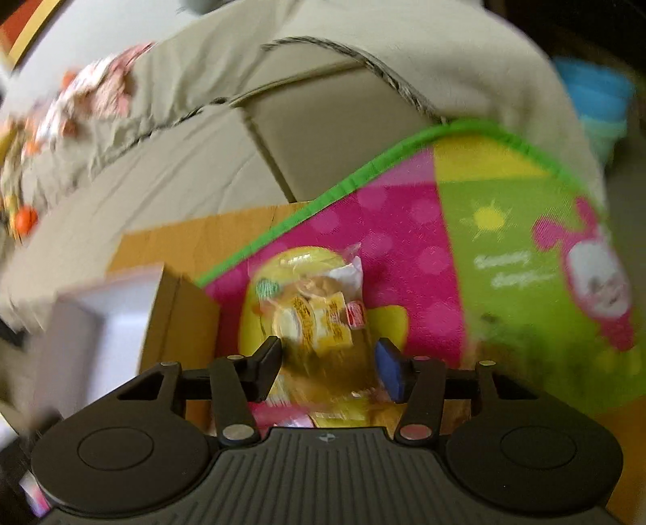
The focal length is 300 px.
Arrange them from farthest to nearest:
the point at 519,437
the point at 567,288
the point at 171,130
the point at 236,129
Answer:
the point at 171,130 → the point at 236,129 → the point at 567,288 → the point at 519,437

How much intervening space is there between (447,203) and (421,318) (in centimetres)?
9.9

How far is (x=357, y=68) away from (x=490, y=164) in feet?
0.429

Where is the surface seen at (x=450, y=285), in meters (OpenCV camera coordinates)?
(0.082, 0.009, 0.188)

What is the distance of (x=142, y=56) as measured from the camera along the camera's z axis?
0.611m

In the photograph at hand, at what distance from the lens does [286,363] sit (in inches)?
5.47

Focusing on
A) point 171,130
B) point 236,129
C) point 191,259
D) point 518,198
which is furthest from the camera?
point 171,130

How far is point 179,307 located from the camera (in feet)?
0.603

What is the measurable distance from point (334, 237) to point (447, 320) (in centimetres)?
10.8

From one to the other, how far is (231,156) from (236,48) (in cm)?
41.1

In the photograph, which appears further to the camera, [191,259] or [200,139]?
[200,139]

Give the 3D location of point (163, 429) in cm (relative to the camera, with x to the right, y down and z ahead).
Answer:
(-3.5, 3.4, 5.1)

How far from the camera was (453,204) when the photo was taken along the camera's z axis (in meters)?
0.220

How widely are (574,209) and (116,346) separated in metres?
0.445

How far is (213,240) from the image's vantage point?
0.291 meters

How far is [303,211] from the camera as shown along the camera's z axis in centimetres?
25.3

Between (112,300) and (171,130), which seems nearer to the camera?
(112,300)

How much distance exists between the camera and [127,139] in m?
0.829

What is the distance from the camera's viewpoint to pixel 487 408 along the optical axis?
6.1 cm

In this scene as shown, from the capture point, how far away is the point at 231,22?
0.563 meters

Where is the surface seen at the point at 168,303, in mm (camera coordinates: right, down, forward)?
(-103, 21, 175)

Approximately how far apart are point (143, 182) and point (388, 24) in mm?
636

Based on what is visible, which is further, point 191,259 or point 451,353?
point 191,259
